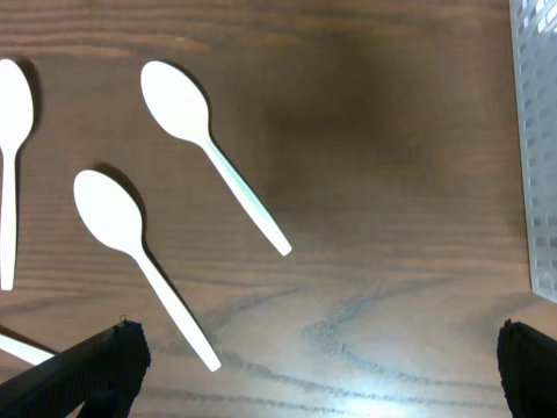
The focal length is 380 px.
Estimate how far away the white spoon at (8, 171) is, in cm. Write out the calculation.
True span ≈ 17.4 cm
Edges: (8, 59), (8, 289)
Span in the image = 289 - 59 = 230 px
Distance from the camera = focal length × true span / span in the image = 380 × 17.4 / 230 = 28.7 cm
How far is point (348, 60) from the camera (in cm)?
28.2
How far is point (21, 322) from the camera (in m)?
0.28
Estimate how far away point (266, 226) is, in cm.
27.5
